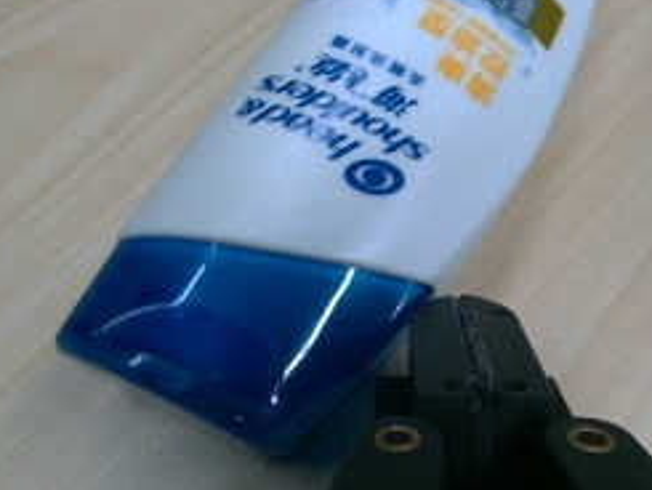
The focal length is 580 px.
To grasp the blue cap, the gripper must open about 0.029m.
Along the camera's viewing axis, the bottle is 0.102m out.
